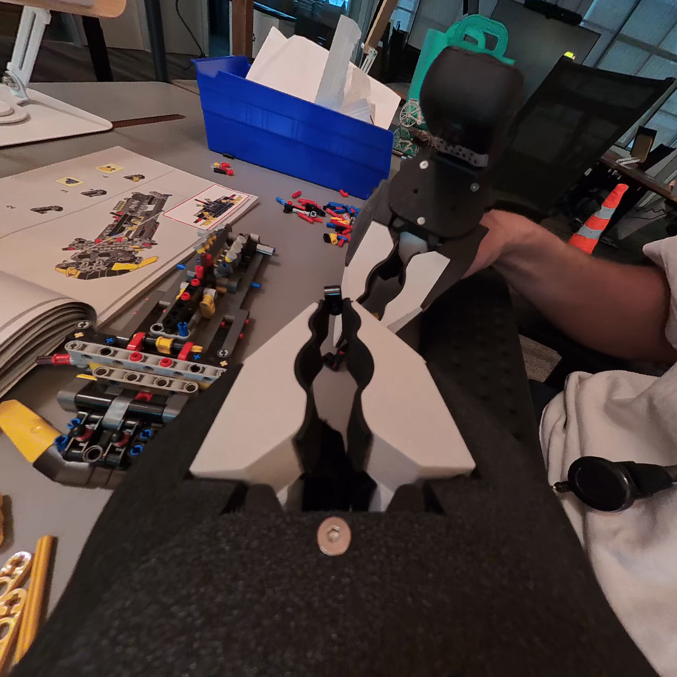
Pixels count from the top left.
Camera-to-spot at column 463, row 37 range?
=> The depth is 0.96 m.
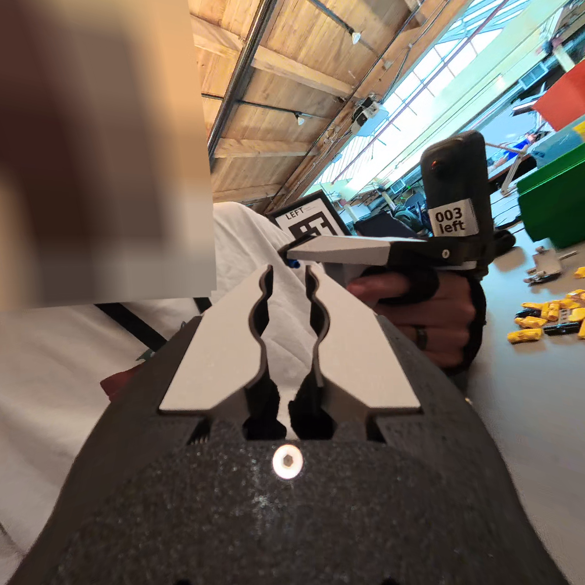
Camera-to-spot at column 356, row 49 range?
=> The depth is 3.68 m.
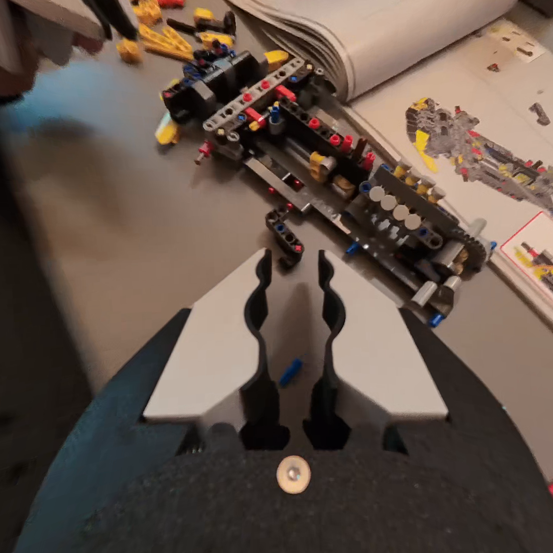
Camera-to-spot at column 252, row 346 range?
=> The depth is 0.08 m.
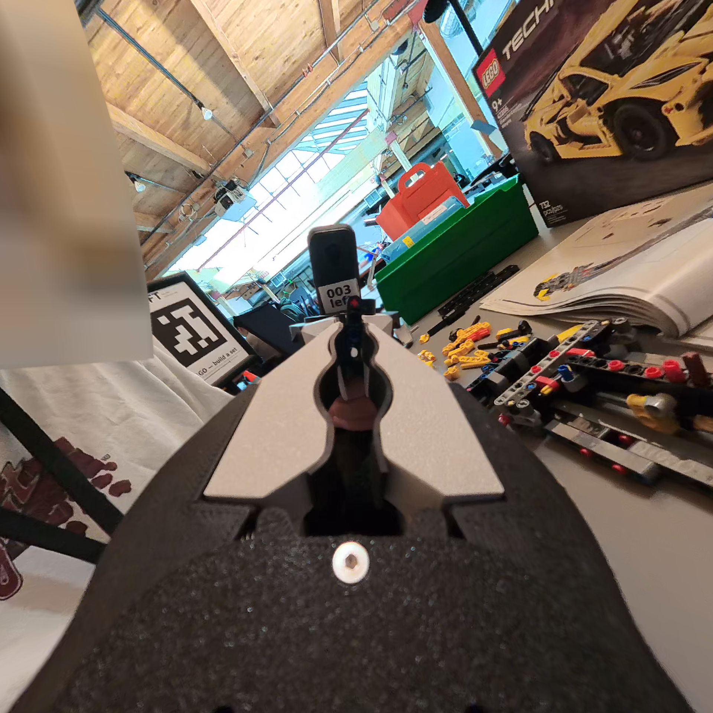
Camera-to-spot at column 623, row 220 range?
=> The depth is 0.34 m.
